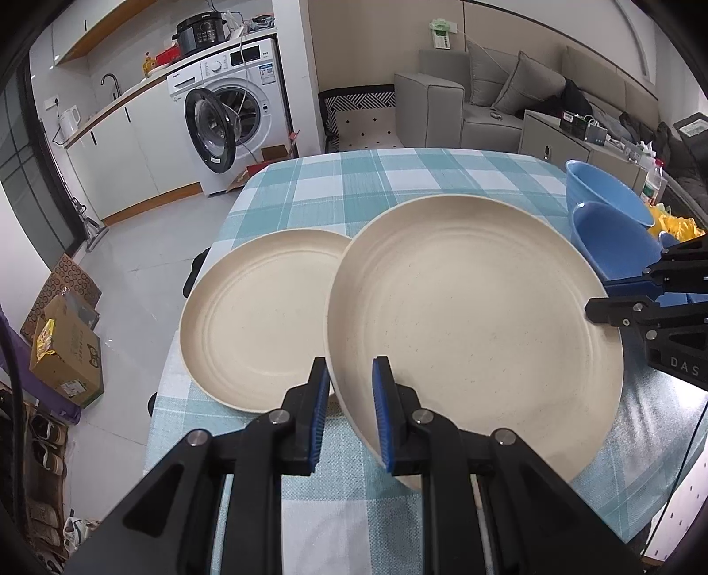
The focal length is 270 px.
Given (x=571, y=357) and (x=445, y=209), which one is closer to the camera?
(x=571, y=357)

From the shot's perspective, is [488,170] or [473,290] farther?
[488,170]

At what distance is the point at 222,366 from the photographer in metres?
0.210

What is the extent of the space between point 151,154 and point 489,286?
193.2 cm

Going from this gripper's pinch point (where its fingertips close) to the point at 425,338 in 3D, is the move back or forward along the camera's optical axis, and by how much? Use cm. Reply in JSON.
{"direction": "forward", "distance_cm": 2.1}

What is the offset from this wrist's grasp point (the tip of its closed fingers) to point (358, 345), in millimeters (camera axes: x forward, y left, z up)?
(16, -4, 7)

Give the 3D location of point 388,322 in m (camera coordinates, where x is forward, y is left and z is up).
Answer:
(0.157, -0.022, -0.017)

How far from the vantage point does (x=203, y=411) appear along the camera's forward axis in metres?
0.186

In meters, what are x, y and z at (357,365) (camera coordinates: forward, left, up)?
(0.140, -0.003, -0.038)

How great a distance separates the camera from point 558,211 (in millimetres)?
333

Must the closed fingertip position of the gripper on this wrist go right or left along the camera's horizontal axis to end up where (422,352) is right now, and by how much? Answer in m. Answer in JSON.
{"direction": "right", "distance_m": 0.040}

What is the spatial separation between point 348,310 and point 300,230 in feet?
0.535

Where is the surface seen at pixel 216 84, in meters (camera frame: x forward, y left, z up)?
(0.919, 0.669, 1.037)

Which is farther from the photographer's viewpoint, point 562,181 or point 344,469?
point 562,181

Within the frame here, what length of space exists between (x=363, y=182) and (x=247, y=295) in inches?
10.35

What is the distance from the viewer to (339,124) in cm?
165.9

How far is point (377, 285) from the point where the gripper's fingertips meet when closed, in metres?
0.056

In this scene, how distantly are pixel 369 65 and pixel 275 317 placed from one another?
1.897 m

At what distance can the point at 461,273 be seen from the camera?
17.4 centimetres

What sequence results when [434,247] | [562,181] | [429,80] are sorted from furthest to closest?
[429,80] > [562,181] > [434,247]

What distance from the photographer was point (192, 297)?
0.236m

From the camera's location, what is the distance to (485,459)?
60 millimetres

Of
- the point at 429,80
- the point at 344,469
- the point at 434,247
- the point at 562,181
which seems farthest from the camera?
the point at 429,80

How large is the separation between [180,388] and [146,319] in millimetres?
930

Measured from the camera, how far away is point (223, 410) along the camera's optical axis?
187 mm

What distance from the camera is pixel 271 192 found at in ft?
1.366

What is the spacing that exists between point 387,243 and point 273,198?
0.961 feet
